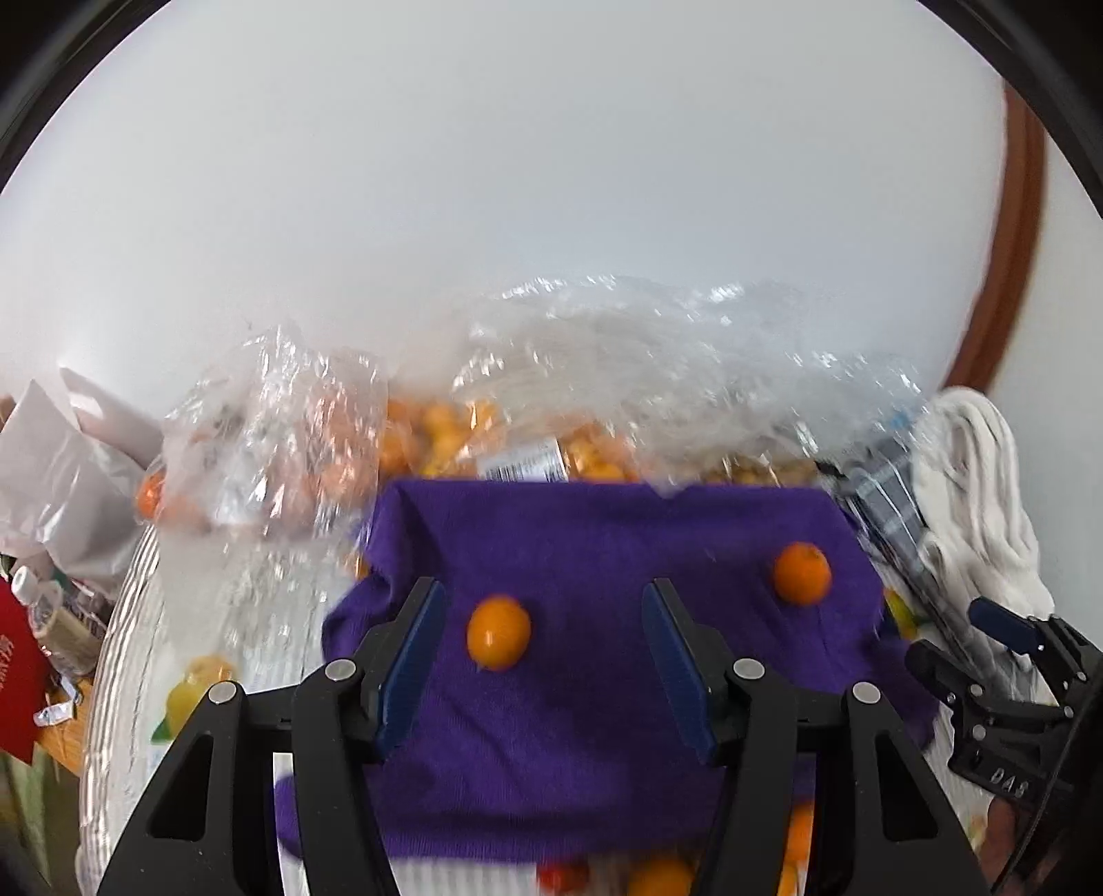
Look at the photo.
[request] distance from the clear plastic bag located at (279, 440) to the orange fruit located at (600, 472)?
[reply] About 209 millimetres
